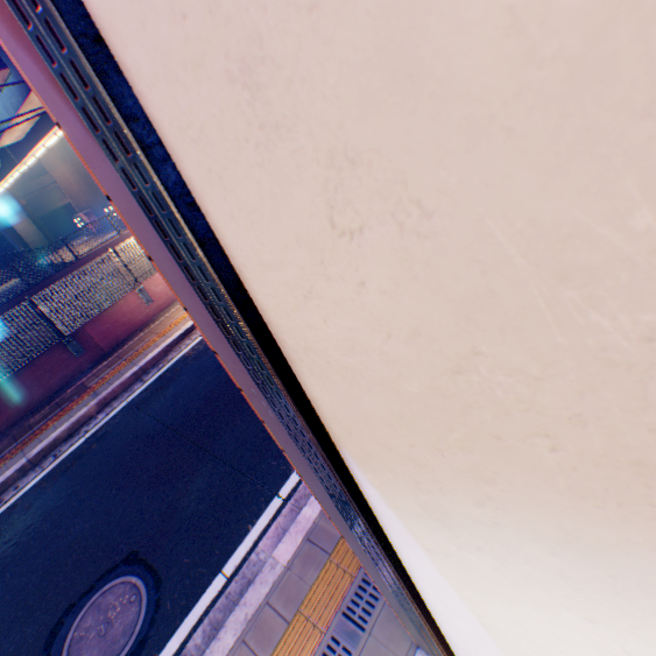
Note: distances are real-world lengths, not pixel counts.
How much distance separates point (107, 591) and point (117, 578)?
151 mm

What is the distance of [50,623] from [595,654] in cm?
605

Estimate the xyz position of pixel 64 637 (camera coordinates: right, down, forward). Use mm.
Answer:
(-3111, 3651, 4305)

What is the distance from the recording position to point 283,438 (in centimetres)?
154

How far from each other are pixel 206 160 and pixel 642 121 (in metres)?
0.64

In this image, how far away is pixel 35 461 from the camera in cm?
740

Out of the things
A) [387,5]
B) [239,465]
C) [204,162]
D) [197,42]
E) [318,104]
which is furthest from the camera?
[239,465]

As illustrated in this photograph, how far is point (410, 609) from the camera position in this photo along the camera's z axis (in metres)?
2.03

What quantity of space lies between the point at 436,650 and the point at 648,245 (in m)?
2.94

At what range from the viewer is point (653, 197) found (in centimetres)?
36

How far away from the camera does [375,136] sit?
0.48 metres

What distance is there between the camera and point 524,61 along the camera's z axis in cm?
35

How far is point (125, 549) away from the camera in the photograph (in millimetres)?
5006

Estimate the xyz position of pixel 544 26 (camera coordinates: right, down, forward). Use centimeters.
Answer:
(19, -26, 33)

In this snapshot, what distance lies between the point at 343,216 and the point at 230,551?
4.92 meters

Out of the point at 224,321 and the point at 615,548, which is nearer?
the point at 615,548

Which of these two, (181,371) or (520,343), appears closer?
(520,343)

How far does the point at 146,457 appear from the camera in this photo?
6.41 meters

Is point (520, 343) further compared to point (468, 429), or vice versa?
point (468, 429)

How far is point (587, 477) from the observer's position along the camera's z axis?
0.66m

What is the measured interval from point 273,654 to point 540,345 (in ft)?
13.2

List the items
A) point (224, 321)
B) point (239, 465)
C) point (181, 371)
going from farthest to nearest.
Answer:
1. point (181, 371)
2. point (239, 465)
3. point (224, 321)

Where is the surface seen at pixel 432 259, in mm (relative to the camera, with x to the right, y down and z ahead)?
(153, -101, 553)
